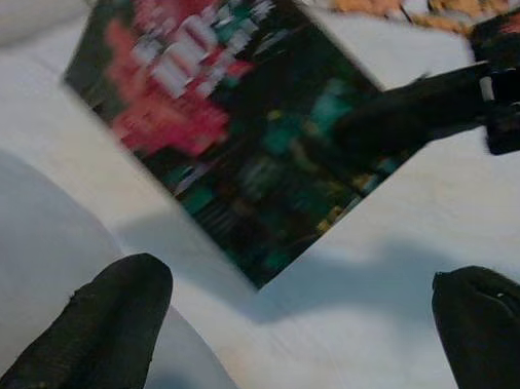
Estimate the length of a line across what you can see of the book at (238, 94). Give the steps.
Actual size: about 14.0 cm
Endpoints: (151, 175), (314, 24)
Size in pixels = sqrt((314 - 151)^2 + (175 - 24)^2) = 222 px
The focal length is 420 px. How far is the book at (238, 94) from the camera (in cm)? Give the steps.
Distance from the camera = focal length * actual size / size in pixels = 420 * 14.0 / 222 = 26.5 cm
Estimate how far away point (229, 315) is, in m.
0.33
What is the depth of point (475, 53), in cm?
17.8
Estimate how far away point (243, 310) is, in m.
0.33
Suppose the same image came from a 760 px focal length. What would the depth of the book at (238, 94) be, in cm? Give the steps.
Distance from the camera = focal length * actual size / size in pixels = 760 * 14.0 / 222 = 47.9 cm
